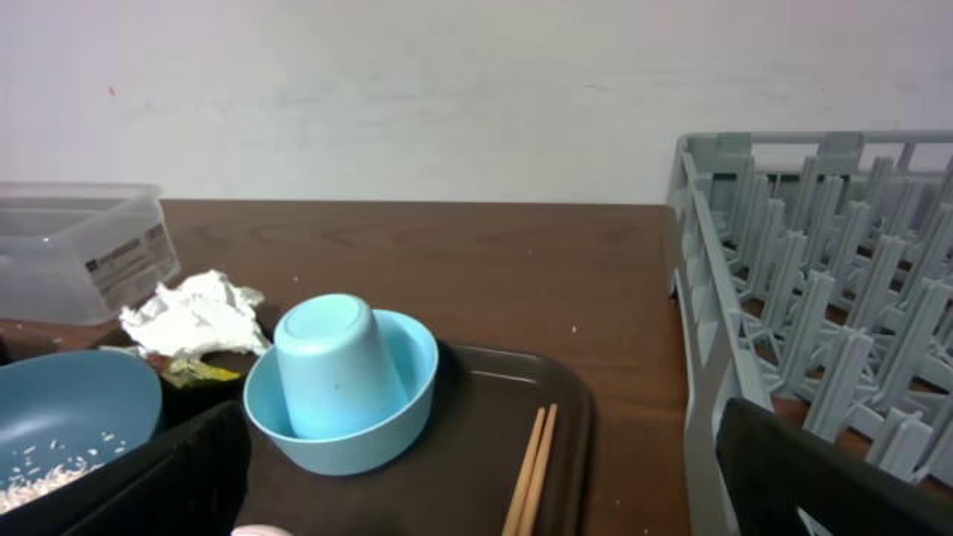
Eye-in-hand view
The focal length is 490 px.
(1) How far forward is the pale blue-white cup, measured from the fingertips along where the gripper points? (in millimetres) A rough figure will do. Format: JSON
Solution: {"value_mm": 143}
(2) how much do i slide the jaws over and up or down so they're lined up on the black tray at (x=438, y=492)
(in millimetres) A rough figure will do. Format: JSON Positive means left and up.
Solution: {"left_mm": 20, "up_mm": -160}
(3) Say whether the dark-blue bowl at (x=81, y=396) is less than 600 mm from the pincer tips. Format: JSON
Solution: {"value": true}
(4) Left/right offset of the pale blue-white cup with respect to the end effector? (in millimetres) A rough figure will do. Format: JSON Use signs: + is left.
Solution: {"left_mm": 72}
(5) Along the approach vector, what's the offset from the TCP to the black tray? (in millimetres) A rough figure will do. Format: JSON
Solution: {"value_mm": 124}
